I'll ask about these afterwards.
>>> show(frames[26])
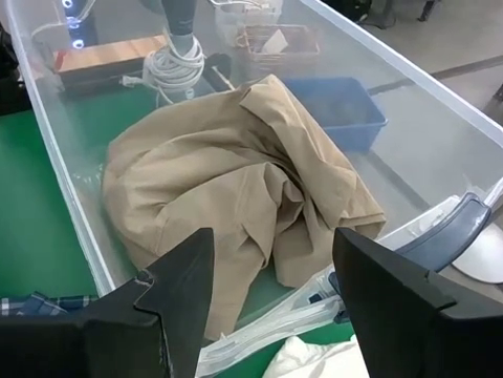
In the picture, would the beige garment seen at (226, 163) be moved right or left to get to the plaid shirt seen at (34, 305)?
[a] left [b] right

a

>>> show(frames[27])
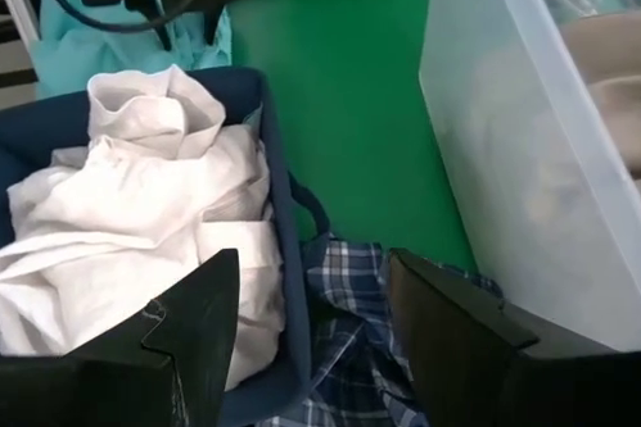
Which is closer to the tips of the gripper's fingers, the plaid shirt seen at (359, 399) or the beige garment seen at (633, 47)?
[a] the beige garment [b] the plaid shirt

b

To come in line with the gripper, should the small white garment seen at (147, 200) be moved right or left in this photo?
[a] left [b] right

b

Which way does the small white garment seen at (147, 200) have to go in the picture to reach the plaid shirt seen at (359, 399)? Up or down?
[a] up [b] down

b

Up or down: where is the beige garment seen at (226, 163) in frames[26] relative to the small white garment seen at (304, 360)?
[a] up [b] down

a

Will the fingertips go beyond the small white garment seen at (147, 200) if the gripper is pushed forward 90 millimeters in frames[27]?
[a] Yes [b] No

b

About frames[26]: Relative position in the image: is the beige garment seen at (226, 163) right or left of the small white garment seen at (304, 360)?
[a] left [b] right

a

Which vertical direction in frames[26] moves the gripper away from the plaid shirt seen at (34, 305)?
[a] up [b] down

a

